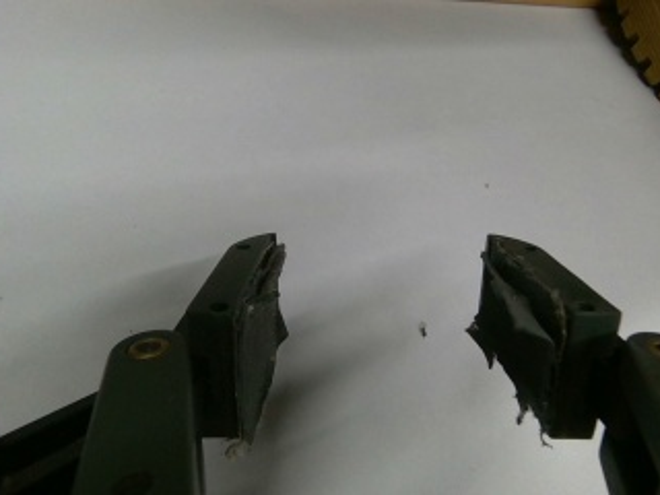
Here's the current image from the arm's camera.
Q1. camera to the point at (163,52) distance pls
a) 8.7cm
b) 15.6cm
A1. b)

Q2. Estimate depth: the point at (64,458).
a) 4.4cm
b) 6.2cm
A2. b)

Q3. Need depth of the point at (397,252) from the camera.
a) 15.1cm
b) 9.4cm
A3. a)

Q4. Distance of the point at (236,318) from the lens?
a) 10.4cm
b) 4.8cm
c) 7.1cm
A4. c)

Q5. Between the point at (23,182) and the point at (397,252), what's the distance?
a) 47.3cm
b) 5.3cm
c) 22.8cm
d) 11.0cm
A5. d)

